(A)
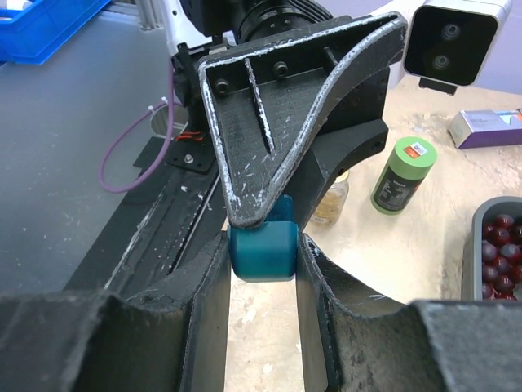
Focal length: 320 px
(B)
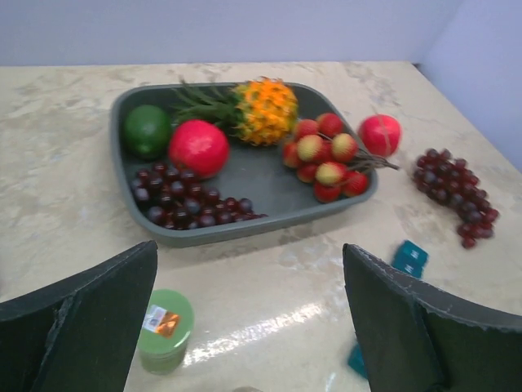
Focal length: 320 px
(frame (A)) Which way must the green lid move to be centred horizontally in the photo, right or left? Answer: left
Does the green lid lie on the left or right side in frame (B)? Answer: left
